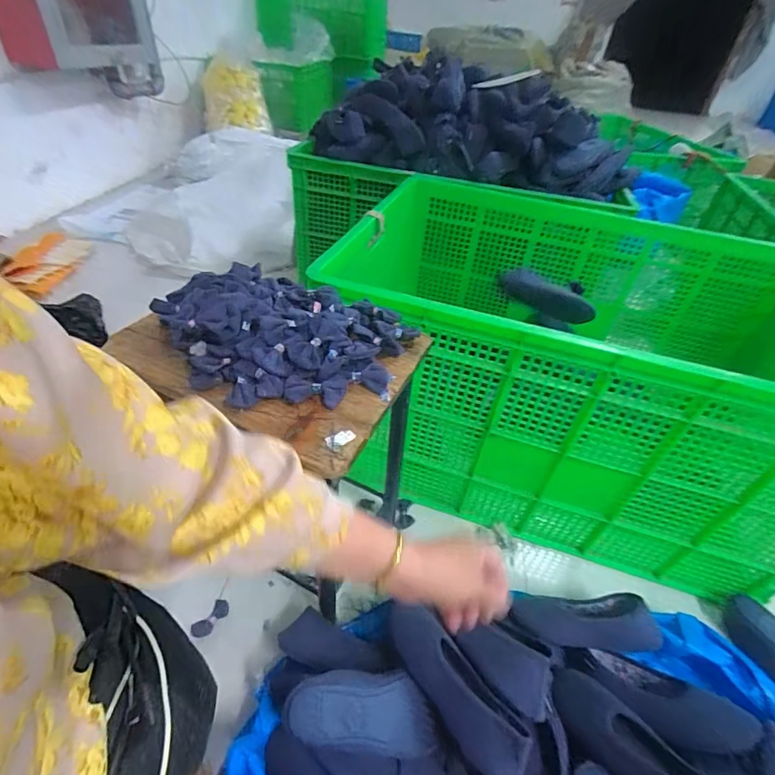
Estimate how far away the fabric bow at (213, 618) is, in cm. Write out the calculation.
Opposite edges: (192, 637), (228, 601)
True span parallel to the image plane ≈ 9.3 cm
Apparent span = sqrt((228 - 192)^2 + (637 - 601)^2) = 51 px
Focal length ≈ 430 px
Distance from the camera = focal length * true span / apparent span = 430 * 9.3 / 51 = 78.4 cm
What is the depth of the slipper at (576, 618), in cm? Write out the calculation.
Opposite edges: (514, 622), (655, 622)
True span parallel to the image plane ≈ 25.8 cm
Apparent span = 655 - 514 = 141 px
Distance from the camera = focal length * true span / apparent span = 430 * 25.8 / 141 = 78.7 cm
